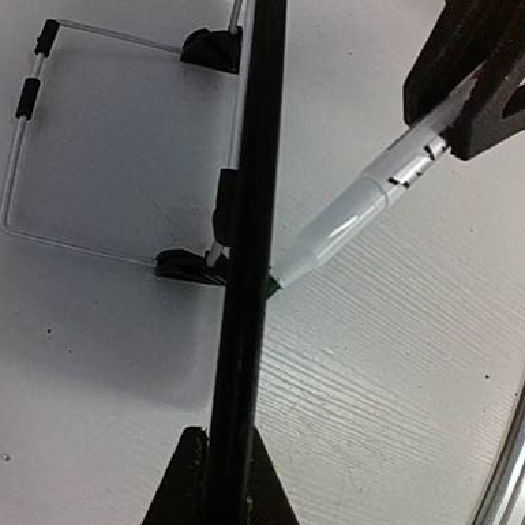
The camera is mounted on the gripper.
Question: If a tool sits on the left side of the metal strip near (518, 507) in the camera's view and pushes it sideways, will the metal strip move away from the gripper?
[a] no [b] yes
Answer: [b] yes

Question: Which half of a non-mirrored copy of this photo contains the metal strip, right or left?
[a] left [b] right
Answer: [b] right

